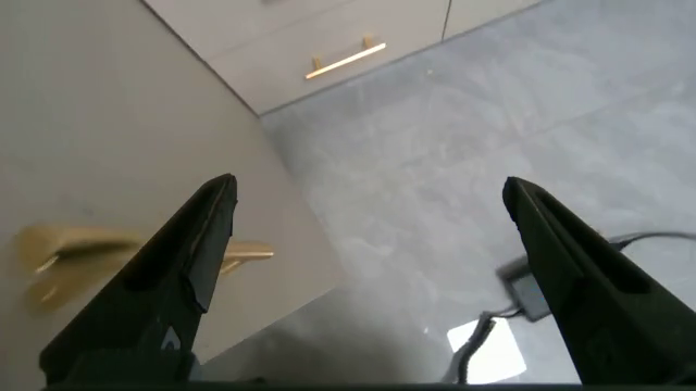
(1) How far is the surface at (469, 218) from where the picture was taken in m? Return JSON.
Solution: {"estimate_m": 0.808}
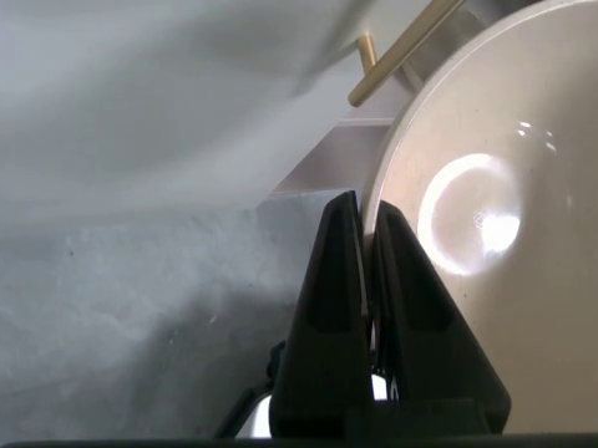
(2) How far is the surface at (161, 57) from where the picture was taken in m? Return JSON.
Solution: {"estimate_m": 0.208}
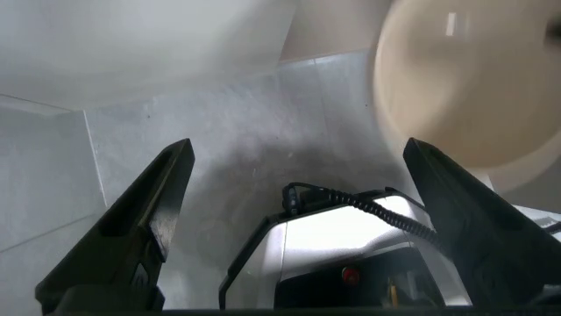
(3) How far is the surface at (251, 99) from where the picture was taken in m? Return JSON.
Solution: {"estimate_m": 0.714}
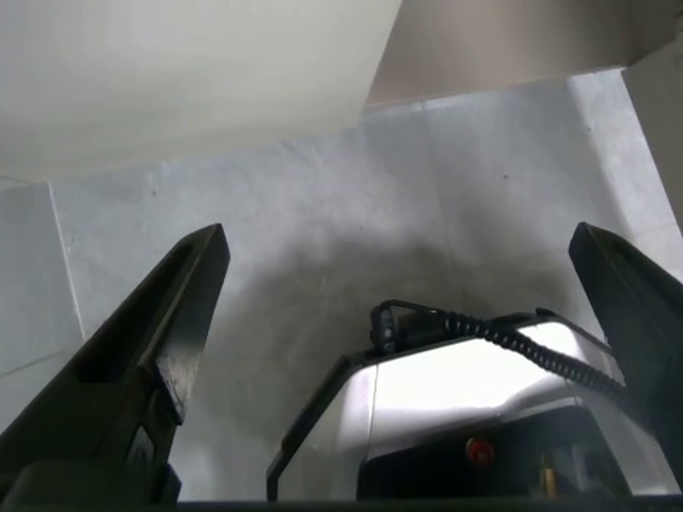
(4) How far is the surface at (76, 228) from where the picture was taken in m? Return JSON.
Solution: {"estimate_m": 0.702}
